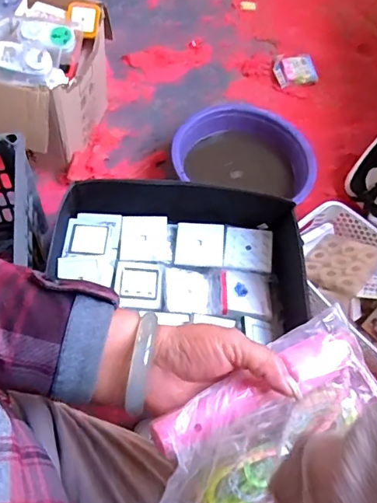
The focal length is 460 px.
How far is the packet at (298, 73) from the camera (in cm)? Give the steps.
Edge pixels: (272, 74), (315, 68)
Actual size ≈ 11.7 cm
Size in the image = √((315 - 272)² + (74 - 68)²) = 43 px
Depth = focal length · actual size / size in the image = 460 · 11.7 / 43 = 125.2 cm
